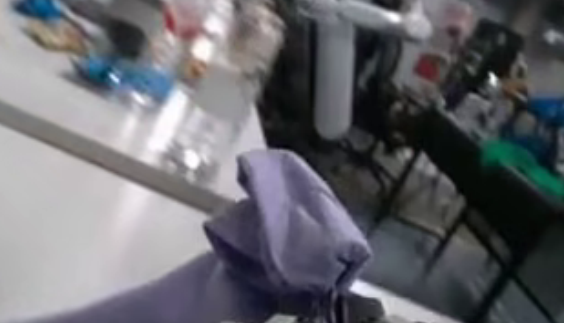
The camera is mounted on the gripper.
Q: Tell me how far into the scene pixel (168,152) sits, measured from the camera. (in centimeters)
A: 72.8 centimeters, roughly.
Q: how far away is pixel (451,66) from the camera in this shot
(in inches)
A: 221.9 inches, roughly.
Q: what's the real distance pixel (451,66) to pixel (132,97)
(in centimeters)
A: About 519.6 centimeters, straight-line.
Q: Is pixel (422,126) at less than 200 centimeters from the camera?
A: no
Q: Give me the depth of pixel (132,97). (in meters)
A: Close to 0.832 meters.
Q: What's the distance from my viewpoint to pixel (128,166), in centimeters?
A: 66.3 centimeters, roughly.
